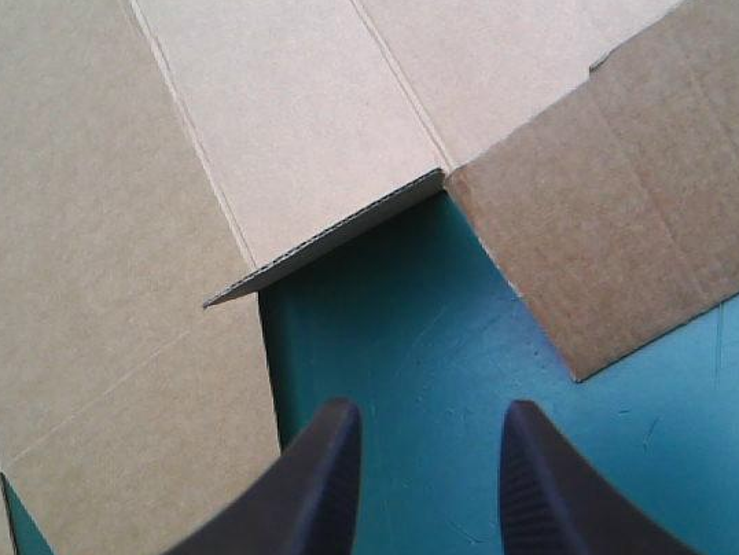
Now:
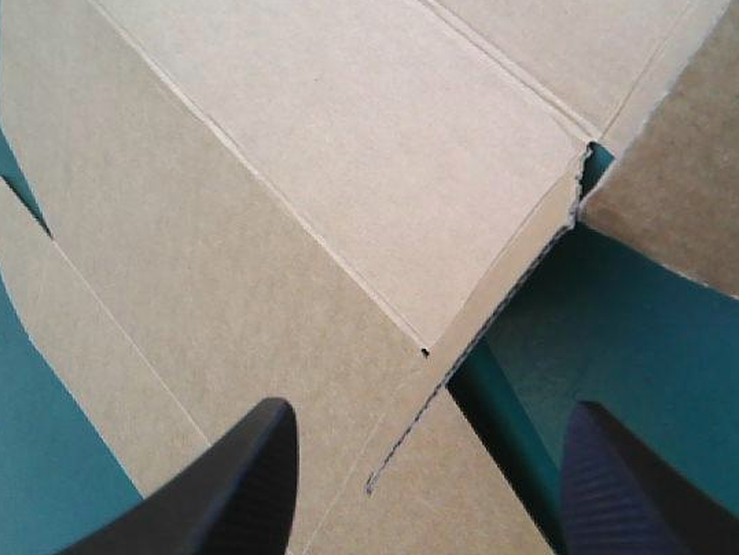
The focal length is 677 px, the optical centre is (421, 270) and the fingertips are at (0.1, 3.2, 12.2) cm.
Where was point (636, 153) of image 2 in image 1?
[496, 150]
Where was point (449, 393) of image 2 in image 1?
[259, 314]
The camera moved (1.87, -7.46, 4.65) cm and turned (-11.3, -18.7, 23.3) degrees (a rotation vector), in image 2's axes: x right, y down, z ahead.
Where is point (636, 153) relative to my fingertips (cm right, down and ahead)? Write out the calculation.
In image 1: (496, 150)
Lens distortion: small
With the camera's turn undone = (496, 150) rotated by (11.3, 18.7, -23.3) degrees = (649, -81)
Shift in y = -81 - 153 = -234 px
Pixels from centre = -81 - 270 = -351 px
Depth = (focal length * move down - pixels from centre * move ahead) / shift = (677 * (-7.46) - (-351) * 4.65) / (-234) = (-5050.42 - (-1632.15)) / (-234) = -3418.27 / (-234) = 14.6 cm
Right of the camera = (x - centre x) * depth / focal length = (636 - 421) * 14.6 / 677 = 4.6 cm
Down from the camera = (y - centre y) * depth / focal length = (153 - 270) * 14.6 / 677 = -2.5 cm
Offset = (right, down, depth) - fingertips = (4.6, -2.5, 14.6) - (0.1, 3.2, 12.2) = (4.5, -5.7, 2.4) cm
If I closed now, would that point be between the fingertips? no
